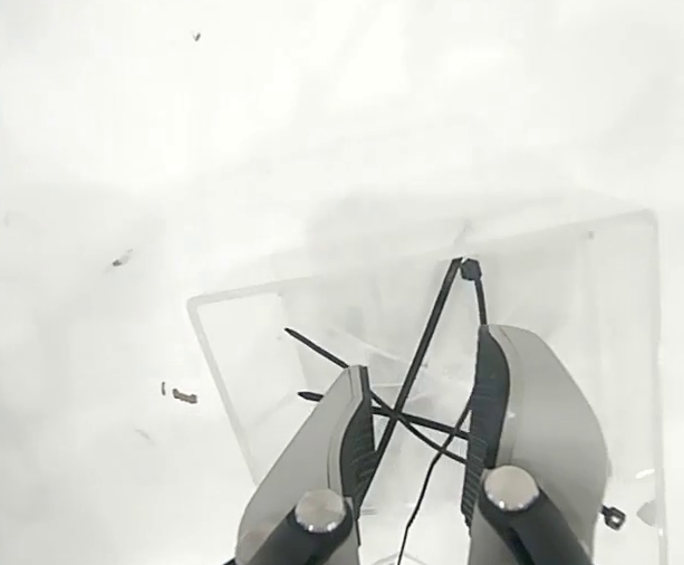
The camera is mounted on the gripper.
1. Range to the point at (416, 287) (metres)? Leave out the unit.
0.141
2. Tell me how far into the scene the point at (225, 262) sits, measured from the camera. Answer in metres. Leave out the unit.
0.150
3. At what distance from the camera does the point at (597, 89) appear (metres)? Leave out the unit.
0.121
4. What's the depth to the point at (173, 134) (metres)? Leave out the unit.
0.144
